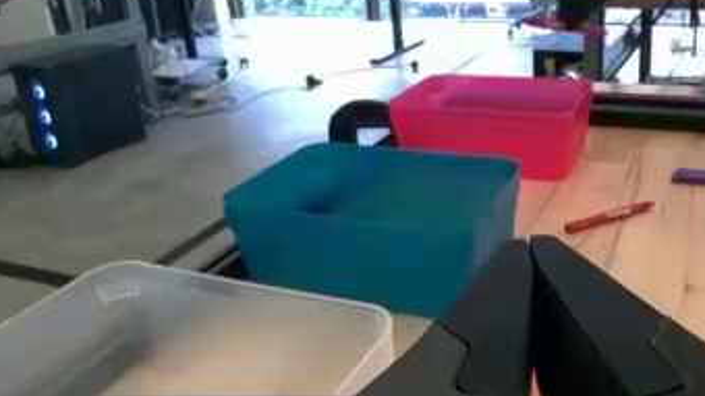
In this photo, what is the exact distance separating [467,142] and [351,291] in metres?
0.23

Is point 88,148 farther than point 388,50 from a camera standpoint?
No

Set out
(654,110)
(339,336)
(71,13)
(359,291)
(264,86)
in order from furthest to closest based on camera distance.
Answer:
(264,86) → (71,13) → (654,110) → (359,291) → (339,336)

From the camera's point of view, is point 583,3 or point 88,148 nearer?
point 583,3

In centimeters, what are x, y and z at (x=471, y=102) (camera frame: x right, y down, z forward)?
(13.1, -10.4, 72.1)

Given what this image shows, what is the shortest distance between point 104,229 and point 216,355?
2283mm

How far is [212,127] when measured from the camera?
11.529ft

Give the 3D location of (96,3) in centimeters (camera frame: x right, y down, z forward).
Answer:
(-129.5, -100.9, 363.2)

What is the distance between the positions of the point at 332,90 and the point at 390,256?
354.5 cm

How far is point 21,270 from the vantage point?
232.4cm

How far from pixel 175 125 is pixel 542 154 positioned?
127.25 inches

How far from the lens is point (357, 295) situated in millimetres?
448

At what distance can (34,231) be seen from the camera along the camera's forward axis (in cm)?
261.0

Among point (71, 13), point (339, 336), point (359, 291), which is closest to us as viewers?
point (339, 336)

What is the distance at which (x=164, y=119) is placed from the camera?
372.3 centimetres

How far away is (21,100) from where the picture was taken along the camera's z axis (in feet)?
10.28

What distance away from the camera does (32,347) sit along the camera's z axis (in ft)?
1.21

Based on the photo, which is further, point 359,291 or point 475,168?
point 475,168

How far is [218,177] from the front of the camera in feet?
9.38

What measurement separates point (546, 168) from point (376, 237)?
24.2cm

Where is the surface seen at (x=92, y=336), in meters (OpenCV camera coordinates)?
(-0.137, 0.074, 0.394)

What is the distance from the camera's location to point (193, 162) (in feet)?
10.02

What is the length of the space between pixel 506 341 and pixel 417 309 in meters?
0.37
